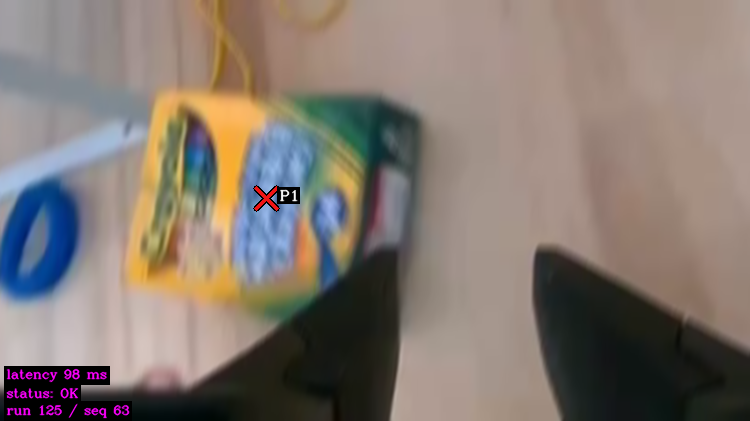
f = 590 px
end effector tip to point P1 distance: 9 centimetres.
